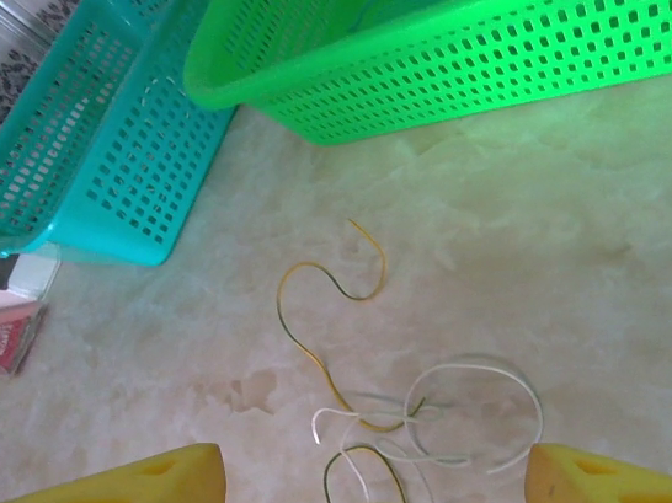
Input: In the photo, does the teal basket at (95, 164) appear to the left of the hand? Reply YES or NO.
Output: YES
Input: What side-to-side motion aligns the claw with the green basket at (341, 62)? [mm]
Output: For the green basket at (341, 62): 15 millimetres to the left.
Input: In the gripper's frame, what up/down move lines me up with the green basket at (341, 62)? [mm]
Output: The up/down offset of the green basket at (341, 62) from the tool axis, in the gripper frame, is 68 millimetres up.
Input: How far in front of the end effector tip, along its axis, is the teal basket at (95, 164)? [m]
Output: 0.271 metres or so.
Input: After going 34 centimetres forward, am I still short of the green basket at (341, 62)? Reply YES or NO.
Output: NO
